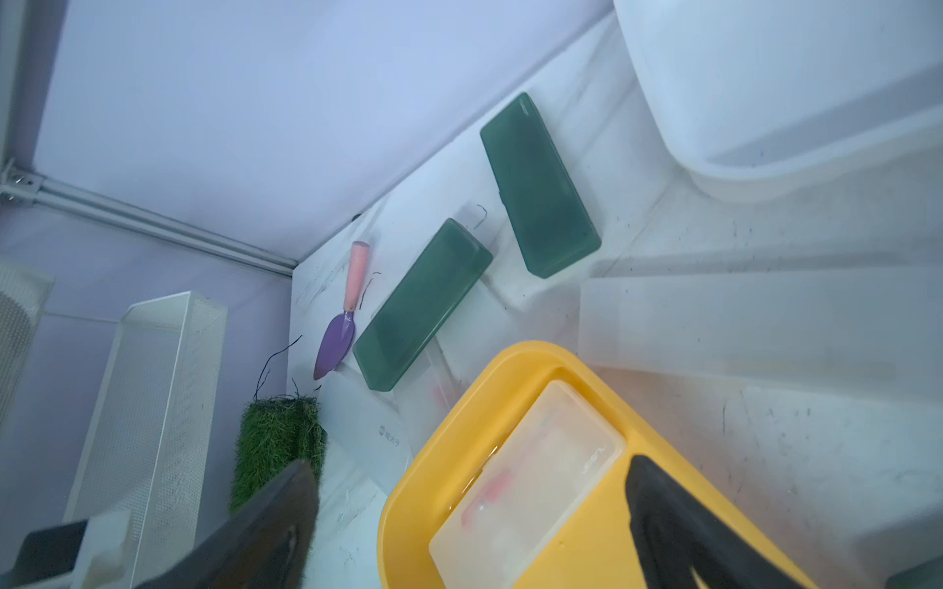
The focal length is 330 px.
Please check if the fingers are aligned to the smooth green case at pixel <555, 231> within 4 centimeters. no
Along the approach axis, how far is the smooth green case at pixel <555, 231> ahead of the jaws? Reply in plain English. That'd be 24.0 centimeters.
